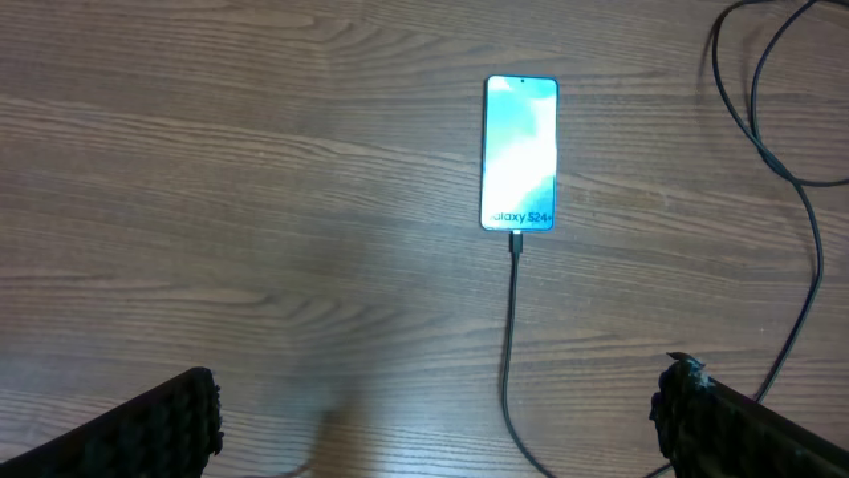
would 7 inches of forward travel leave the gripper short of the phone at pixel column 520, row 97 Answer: yes
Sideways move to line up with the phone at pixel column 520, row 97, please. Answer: 3.8 inches right
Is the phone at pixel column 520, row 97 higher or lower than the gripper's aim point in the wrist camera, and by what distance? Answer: 0.4 inches up
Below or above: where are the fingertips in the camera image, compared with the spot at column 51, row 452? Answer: above
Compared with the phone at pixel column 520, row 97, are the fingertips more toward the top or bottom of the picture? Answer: bottom
